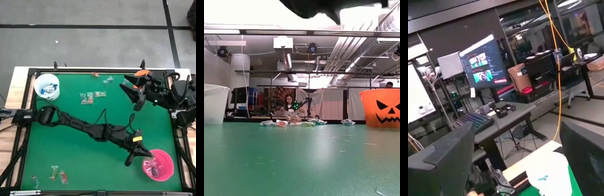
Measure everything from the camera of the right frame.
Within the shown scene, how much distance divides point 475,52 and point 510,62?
271.9cm

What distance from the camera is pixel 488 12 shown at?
369.9cm

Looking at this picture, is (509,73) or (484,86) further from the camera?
(509,73)

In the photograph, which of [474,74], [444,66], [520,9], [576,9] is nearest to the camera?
[474,74]

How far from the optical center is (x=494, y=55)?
3.538 feet

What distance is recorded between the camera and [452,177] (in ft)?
0.23

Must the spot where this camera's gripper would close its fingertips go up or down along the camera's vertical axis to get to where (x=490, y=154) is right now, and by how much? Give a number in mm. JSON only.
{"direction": "down", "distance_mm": 317}

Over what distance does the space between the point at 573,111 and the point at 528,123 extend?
91.5 cm

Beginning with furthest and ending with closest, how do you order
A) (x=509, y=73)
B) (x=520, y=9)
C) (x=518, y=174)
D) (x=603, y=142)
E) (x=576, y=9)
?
1. (x=576, y=9)
2. (x=520, y=9)
3. (x=509, y=73)
4. (x=518, y=174)
5. (x=603, y=142)

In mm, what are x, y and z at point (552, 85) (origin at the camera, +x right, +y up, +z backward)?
(753, 200, -2877)

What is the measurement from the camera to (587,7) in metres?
4.84

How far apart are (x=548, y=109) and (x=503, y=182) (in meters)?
3.00

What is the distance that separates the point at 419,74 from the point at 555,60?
7.556 ft

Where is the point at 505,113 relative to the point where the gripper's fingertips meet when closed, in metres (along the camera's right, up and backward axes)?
(-0.012, -0.086, -1.097)

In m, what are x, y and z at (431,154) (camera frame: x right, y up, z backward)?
(-0.027, -0.020, -0.064)

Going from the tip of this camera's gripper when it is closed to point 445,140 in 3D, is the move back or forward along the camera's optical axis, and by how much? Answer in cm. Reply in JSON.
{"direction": "back", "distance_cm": 3.3}

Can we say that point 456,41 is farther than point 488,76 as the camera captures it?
Yes

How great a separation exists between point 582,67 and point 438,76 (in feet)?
8.99

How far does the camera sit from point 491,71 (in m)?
1.17

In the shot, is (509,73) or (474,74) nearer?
(474,74)

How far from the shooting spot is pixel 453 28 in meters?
3.48

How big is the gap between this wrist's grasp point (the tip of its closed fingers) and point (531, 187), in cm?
69.7

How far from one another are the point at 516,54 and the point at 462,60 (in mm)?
2671

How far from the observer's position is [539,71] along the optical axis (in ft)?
8.33

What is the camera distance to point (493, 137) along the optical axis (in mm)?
1031

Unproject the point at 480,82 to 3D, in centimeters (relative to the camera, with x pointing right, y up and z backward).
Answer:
(-19.2, 11.8, -134.0)

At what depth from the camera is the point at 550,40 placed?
14.024ft
